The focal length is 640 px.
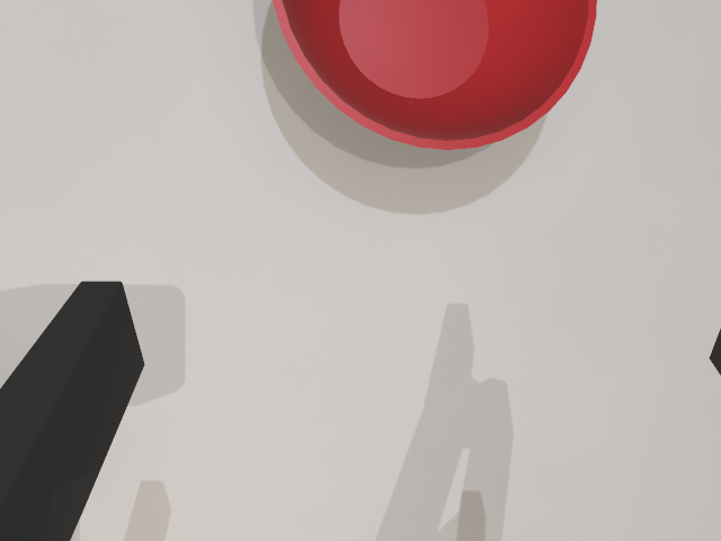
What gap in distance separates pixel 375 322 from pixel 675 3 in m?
0.18

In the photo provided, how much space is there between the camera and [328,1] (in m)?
0.23

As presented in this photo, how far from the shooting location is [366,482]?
0.23 m

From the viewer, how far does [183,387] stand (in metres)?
0.23

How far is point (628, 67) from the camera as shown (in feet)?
0.84

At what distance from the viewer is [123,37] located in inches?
8.83

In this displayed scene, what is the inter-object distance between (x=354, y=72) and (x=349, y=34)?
0.049ft

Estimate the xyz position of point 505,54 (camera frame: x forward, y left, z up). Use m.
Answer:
(0.238, -0.054, 0.081)

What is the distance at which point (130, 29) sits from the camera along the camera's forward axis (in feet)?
0.74

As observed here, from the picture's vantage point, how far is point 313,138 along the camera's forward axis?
235mm

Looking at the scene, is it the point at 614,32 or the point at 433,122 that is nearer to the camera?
the point at 433,122

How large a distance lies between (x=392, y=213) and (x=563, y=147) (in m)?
0.07

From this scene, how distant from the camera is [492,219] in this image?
246 mm

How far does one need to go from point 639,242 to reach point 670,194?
2.5cm

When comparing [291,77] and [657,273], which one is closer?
[291,77]

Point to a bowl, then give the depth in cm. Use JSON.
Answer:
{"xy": [441, 62], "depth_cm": 24.0}

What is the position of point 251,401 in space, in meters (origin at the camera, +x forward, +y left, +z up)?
(0.229, 0.039, -0.047)
